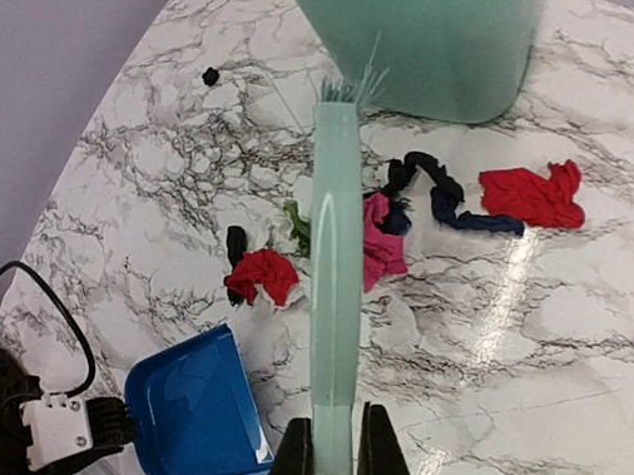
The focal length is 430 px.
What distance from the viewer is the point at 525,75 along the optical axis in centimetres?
38.2

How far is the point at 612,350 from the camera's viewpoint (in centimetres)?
28.3

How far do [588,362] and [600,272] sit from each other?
0.246ft

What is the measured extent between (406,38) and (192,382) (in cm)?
32.6

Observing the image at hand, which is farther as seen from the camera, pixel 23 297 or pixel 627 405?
pixel 23 297

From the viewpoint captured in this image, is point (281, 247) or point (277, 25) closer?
point (281, 247)

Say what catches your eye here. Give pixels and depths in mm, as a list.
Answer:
- brush [336,295]: 77 mm

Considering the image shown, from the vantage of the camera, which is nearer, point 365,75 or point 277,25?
point 365,75

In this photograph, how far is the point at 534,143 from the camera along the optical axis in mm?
359

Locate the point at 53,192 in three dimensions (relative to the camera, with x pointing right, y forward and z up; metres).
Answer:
(-0.424, 0.604, 0.068)

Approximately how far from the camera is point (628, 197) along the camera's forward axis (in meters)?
0.312

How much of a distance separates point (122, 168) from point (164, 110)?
0.327ft

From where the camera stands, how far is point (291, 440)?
0.271 feet

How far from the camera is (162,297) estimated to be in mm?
454

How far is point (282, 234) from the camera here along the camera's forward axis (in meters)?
0.425

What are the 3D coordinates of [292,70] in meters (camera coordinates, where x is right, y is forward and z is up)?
(-0.029, 0.493, 0.200)

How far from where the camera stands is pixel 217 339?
0.353m

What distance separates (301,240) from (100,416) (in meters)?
0.228
